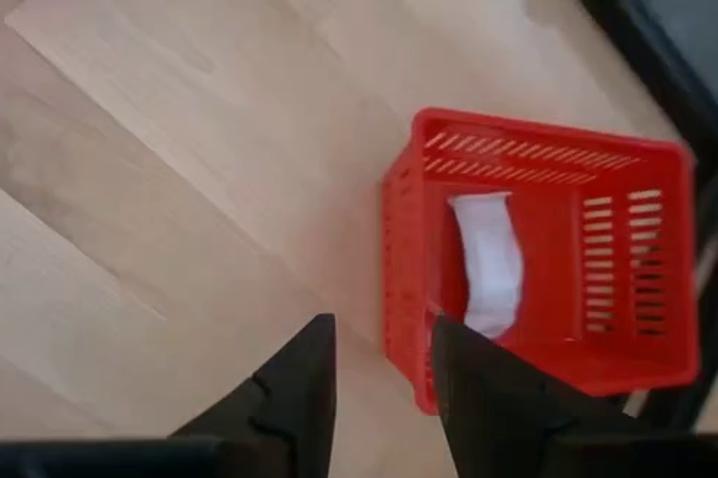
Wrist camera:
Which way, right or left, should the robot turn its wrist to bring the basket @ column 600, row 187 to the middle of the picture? right
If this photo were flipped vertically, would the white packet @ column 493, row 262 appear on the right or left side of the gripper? right
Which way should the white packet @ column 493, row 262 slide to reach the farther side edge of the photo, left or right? left
